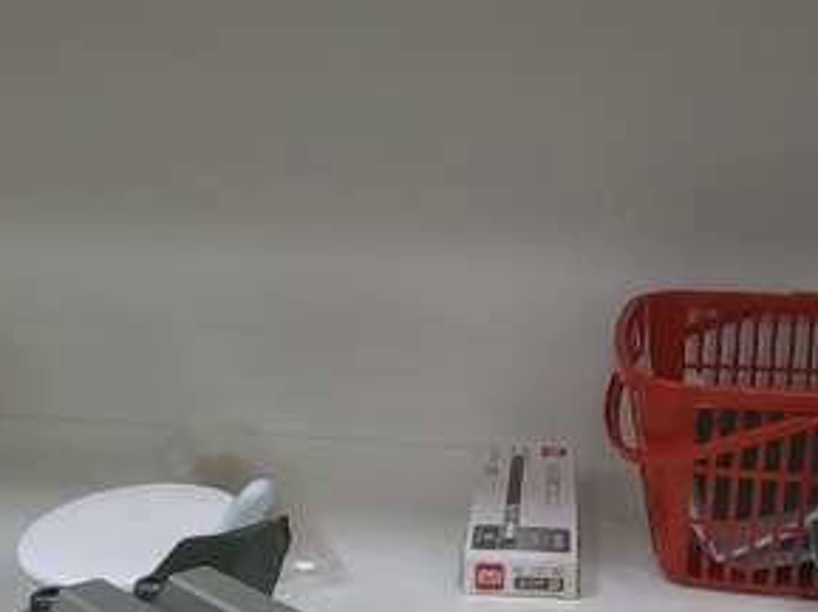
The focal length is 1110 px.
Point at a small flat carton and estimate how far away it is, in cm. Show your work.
Location: (519, 522)
Edge pixels: (468, 521), (578, 521)
Size in the image = 578 - 468 = 110 px
Actual size ≈ 5.8 cm
Depth = focal length × actual size / size in the image = 1110 × 5.8 / 110 = 58.5 cm
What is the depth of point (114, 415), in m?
0.760
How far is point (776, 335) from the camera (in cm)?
67.5
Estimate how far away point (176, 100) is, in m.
0.700
